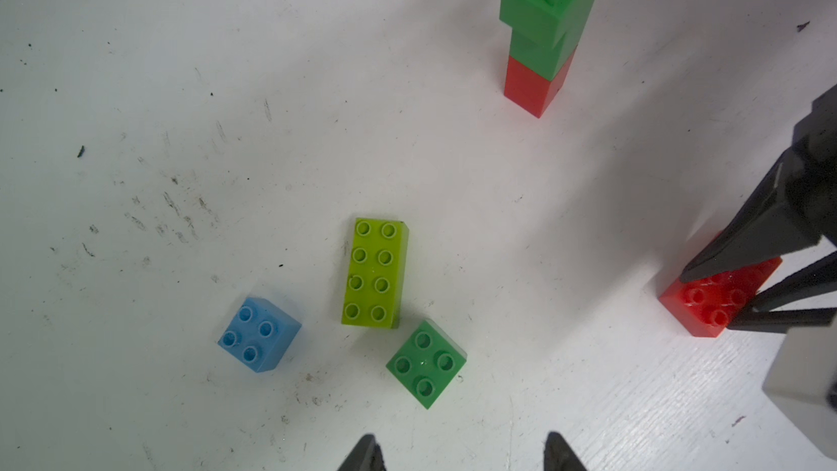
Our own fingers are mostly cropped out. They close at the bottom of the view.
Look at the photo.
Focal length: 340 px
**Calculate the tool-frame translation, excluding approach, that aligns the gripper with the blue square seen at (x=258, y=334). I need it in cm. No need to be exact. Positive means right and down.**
-12, +4

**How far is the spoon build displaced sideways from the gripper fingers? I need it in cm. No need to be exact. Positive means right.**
+3

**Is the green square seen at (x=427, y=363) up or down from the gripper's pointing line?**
down

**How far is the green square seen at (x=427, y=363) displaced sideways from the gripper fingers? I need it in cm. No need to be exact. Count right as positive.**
-2

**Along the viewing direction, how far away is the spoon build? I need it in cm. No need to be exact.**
16

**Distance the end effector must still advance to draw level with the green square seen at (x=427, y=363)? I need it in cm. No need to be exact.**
8

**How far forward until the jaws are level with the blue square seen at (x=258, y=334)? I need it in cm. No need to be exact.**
10

